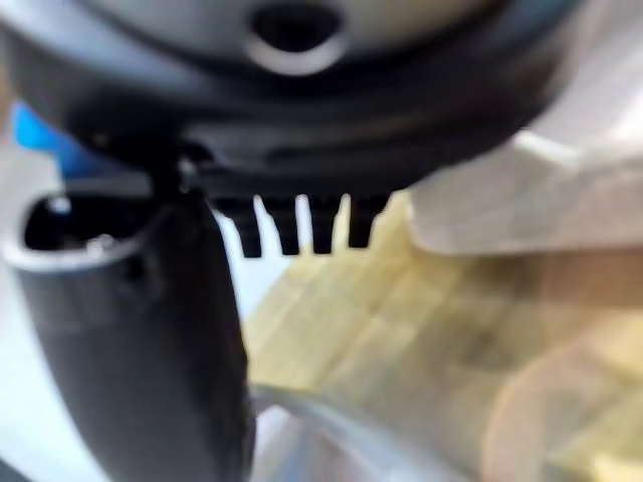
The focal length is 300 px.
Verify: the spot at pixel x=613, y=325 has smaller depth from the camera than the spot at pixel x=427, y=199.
yes
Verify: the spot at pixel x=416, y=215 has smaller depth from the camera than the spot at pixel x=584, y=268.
no
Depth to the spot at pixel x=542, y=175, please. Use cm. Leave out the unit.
8.5
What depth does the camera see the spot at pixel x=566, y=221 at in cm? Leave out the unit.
8.8
